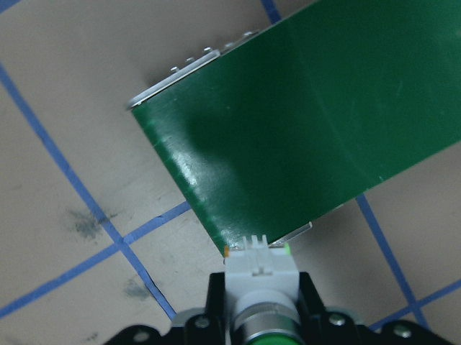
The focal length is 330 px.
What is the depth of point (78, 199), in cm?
33.9
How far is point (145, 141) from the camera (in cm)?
32.8
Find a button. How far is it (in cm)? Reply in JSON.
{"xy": [261, 277], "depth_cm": 13.9}
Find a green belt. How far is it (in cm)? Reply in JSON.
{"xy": [302, 122], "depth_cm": 26.0}
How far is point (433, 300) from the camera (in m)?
0.388
